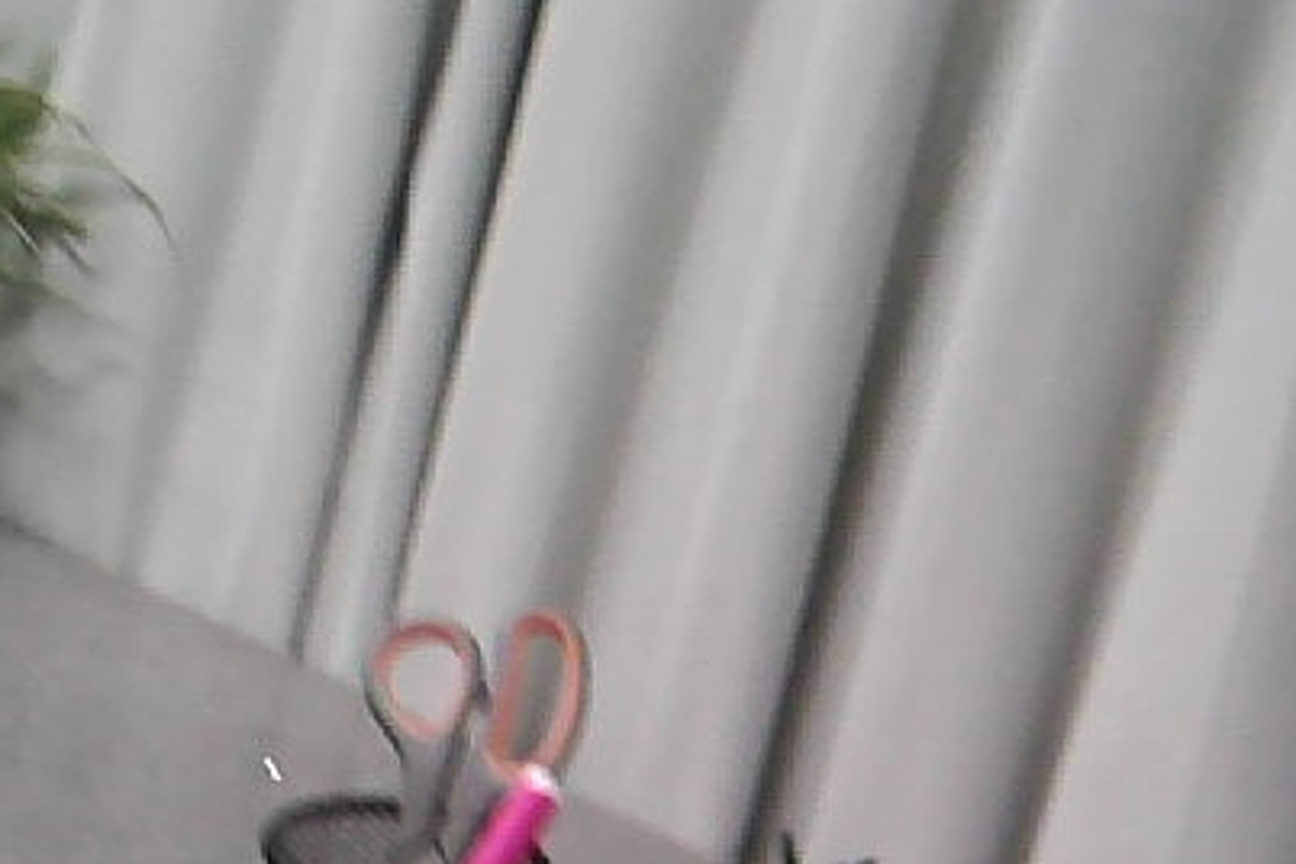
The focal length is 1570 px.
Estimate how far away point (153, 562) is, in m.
1.06
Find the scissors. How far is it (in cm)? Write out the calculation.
Position in the image: (449, 794)
Opposite edges: (400, 761), (576, 738)
Size in pixels = sqrt((576 - 400)^2 + (761 - 738)^2) = 177 px
Actual size: about 5.9 cm
Distance = focal length * actual size / size in pixels = 1570 * 5.9 / 177 = 52.3 cm
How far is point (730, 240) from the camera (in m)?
0.84
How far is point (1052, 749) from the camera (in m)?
0.78
